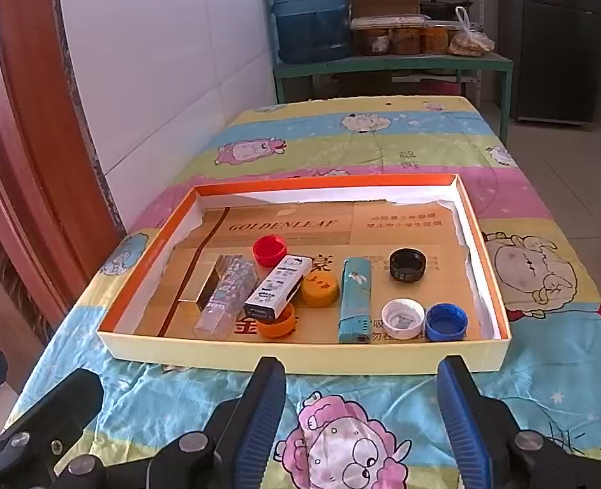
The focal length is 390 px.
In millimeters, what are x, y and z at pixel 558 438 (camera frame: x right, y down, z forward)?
(150, 117, 175)

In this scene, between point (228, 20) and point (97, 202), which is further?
point (228, 20)

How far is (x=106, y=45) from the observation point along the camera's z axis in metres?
0.403

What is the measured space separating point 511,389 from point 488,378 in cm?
1.7

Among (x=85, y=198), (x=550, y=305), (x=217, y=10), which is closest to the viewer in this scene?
(x=550, y=305)

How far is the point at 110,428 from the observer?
0.236m

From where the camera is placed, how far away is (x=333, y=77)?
1.946m

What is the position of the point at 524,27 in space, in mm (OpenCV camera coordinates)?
(1172, -1238, 1661)

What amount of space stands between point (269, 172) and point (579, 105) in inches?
90.48

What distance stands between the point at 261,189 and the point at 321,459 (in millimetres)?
302

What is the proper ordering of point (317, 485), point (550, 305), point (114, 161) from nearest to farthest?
1. point (317, 485)
2. point (550, 305)
3. point (114, 161)

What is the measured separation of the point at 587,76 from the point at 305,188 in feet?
7.672

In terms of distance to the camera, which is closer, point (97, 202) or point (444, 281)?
point (444, 281)

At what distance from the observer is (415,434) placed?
20.4 centimetres

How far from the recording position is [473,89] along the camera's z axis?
2.111 m

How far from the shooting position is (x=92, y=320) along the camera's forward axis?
13.12 inches

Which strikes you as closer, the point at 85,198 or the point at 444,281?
the point at 444,281

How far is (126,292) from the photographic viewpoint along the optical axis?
31.6cm

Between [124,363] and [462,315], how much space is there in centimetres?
26.5

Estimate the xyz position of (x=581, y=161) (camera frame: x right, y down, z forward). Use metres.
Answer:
(1.367, -0.437, 1.543)

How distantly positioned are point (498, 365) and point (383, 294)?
0.108 m

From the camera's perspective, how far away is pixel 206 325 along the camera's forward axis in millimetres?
280

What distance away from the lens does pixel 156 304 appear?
1.106 ft
